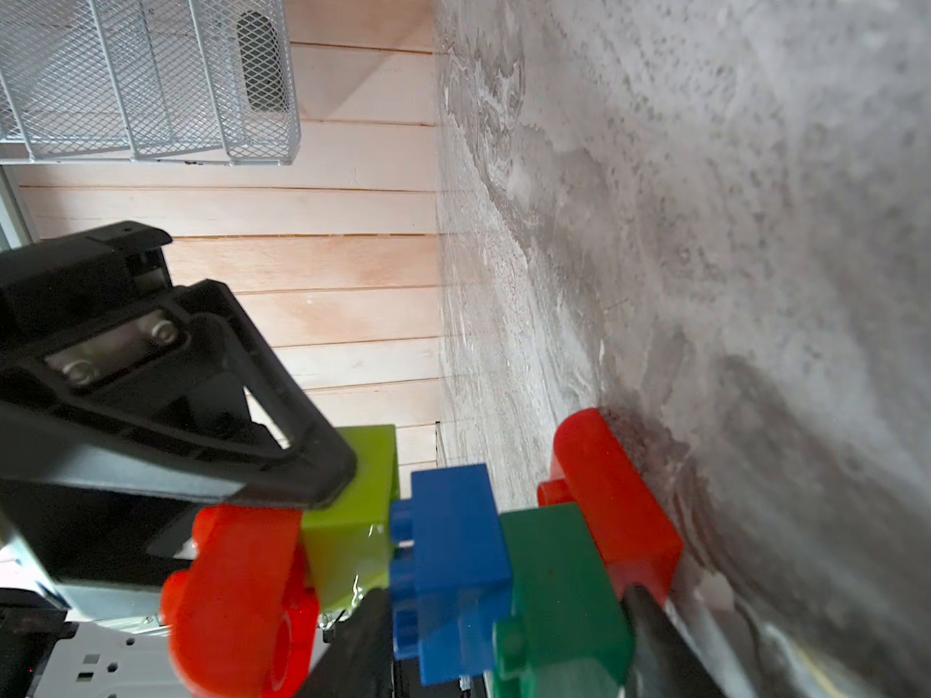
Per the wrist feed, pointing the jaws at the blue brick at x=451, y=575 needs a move up.
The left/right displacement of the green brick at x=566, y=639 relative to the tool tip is 0.01 m to the right.
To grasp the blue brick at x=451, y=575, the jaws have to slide left.
